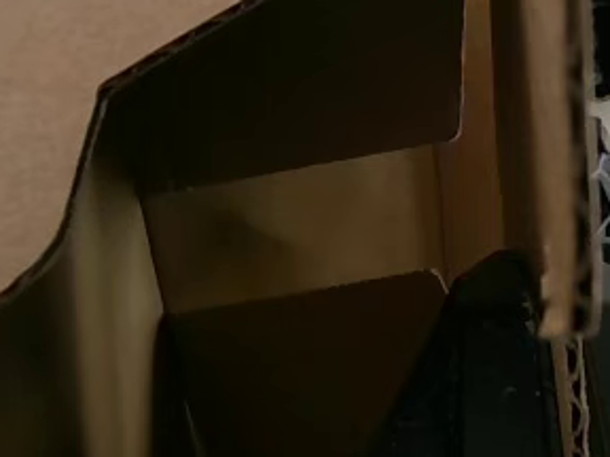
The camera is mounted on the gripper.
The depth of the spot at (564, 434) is 2.5 in.
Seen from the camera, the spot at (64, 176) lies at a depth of 2.5 in.
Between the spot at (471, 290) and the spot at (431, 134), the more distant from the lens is the spot at (431, 134).
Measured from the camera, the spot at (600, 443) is 2.4 in away.
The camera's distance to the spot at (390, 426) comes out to 2.7 in.
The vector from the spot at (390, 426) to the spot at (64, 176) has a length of 1.2 in.
